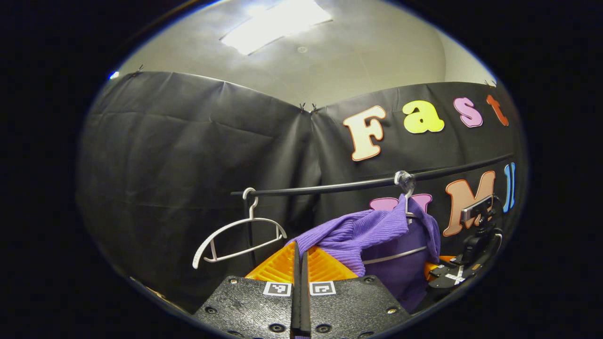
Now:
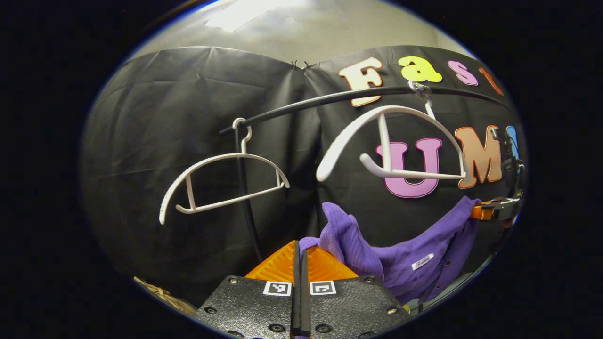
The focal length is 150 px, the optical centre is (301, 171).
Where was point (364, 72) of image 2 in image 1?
[368, 123]
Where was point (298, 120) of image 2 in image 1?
[301, 171]
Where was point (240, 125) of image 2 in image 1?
[248, 194]
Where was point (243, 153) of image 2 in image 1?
[250, 218]
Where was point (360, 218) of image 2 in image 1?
hidden
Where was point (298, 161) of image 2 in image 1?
[298, 210]
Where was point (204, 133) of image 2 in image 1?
[214, 182]
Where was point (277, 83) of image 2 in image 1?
[284, 131]
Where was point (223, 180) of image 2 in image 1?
hidden
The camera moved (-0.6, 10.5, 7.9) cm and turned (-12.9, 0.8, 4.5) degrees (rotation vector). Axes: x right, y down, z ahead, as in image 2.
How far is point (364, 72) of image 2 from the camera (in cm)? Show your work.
Match in image 1: (368, 123)
Lens distortion: too large to triangulate
Estimated depth ~ 58.9 cm
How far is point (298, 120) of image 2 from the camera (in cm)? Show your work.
Match in image 1: (301, 171)
Lens distortion: too large to triangulate
Estimated depth ~ 73.1 cm
